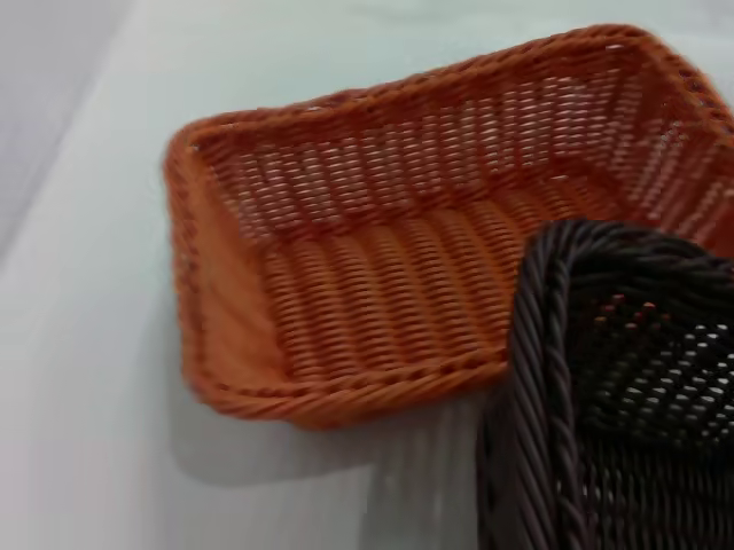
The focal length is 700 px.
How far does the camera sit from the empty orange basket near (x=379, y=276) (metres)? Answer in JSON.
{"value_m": 0.437}
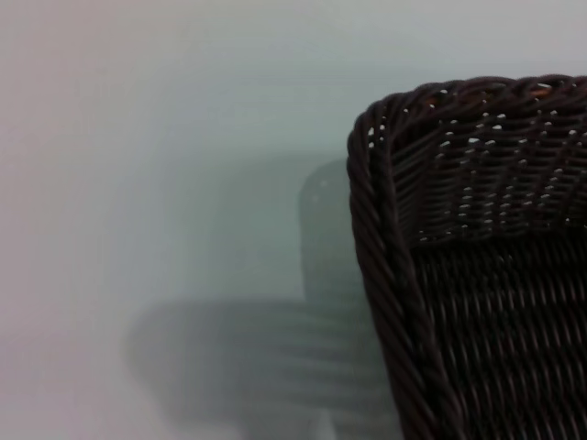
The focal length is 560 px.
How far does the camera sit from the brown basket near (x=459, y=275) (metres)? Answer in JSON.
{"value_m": 0.279}
